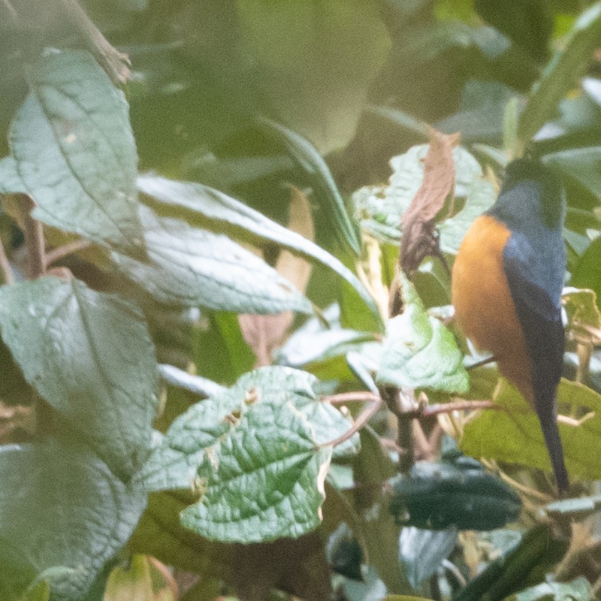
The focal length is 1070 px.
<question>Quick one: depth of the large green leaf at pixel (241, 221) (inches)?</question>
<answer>19.2 inches</answer>
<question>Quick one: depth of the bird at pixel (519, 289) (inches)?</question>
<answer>16.2 inches</answer>
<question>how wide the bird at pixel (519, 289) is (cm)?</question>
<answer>4.4 centimeters</answer>
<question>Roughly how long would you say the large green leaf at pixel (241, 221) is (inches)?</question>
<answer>4.9 inches</answer>
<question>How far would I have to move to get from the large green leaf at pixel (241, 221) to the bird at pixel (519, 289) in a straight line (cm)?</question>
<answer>14.5 centimeters</answer>
